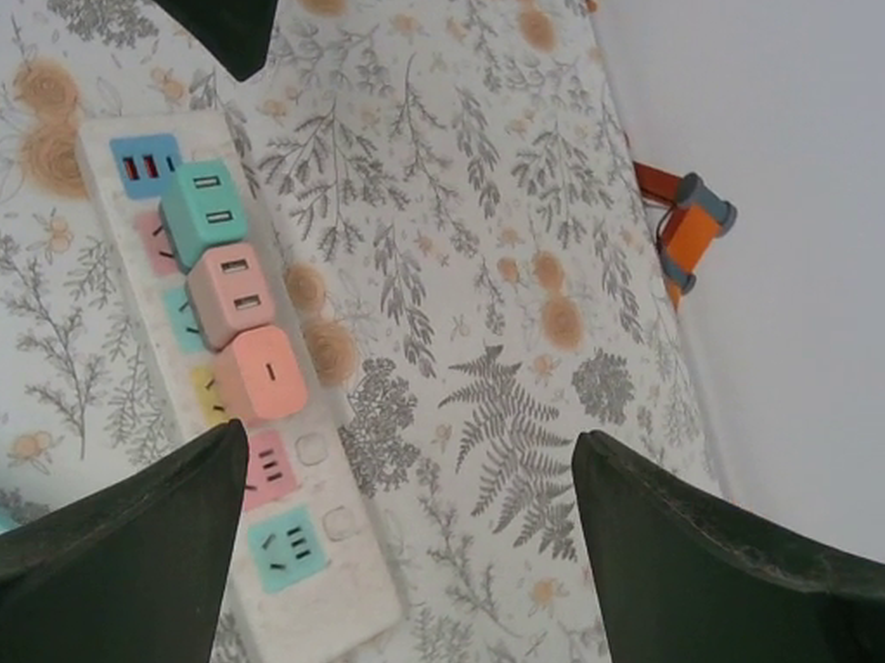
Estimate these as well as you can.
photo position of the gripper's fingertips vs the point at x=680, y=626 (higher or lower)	higher
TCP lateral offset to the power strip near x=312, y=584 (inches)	left: 2.0
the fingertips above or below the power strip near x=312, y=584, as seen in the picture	above
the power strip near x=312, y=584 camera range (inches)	13.5
